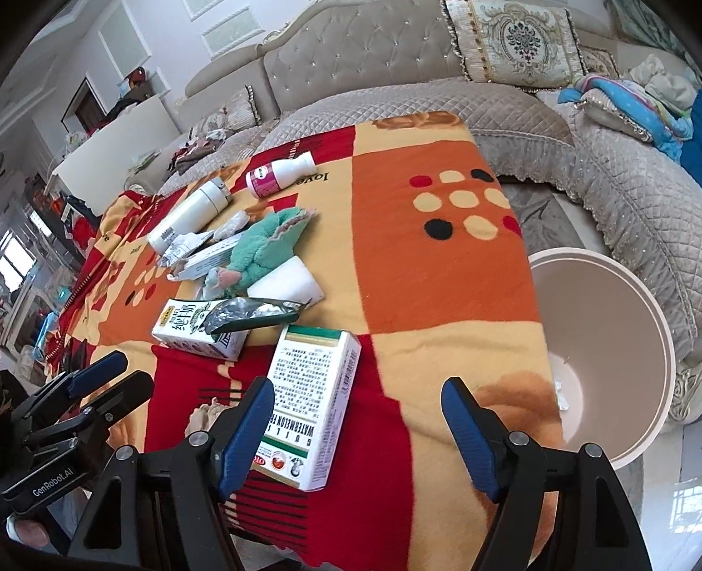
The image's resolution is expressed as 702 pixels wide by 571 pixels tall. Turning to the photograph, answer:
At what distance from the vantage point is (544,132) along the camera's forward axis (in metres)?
0.75

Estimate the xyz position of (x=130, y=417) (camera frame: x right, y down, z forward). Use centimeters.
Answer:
(-26.7, 15.0, 22.9)

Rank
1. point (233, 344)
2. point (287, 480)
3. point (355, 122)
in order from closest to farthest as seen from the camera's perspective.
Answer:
point (287, 480) < point (233, 344) < point (355, 122)

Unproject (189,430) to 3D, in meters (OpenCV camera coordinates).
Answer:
(-0.118, 0.102, 0.158)

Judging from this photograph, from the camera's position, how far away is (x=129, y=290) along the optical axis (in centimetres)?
42.9

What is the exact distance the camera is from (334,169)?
41.1cm

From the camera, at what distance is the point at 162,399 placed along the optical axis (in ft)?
0.76

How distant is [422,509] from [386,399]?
0.248 ft

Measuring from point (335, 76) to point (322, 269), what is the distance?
1.51 metres

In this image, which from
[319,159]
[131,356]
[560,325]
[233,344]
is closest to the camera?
[233,344]

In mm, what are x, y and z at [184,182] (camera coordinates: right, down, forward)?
(-898, -577, 1253)

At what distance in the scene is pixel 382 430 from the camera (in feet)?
0.53

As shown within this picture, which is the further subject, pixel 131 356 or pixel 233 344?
pixel 131 356

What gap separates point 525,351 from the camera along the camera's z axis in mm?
163

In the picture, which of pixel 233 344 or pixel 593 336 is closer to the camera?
pixel 233 344

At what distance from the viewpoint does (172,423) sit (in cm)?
21.1

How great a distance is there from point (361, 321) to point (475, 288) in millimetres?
95

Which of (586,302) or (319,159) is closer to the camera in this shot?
(586,302)

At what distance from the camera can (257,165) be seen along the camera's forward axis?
1.843ft

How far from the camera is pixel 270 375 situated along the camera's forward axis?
173 mm

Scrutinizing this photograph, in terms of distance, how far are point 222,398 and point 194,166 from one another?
4.865ft

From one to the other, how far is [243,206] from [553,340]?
0.58 meters

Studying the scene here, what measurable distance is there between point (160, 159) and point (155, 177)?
0.15 metres
